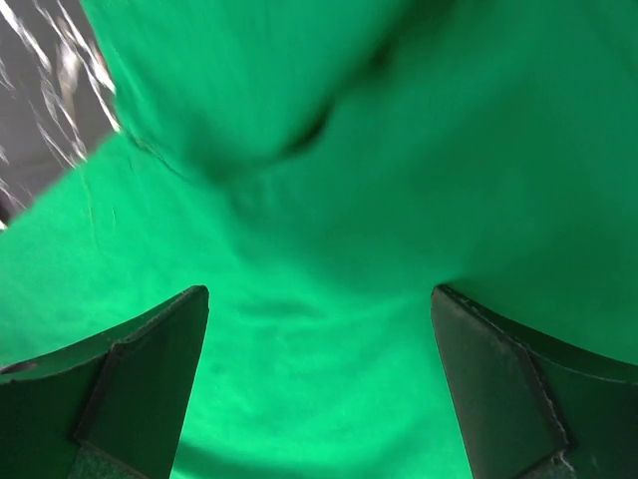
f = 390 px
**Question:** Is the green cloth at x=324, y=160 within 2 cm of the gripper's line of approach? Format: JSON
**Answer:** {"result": false}

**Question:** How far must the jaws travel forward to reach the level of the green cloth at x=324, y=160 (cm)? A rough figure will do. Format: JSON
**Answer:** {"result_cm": 3}

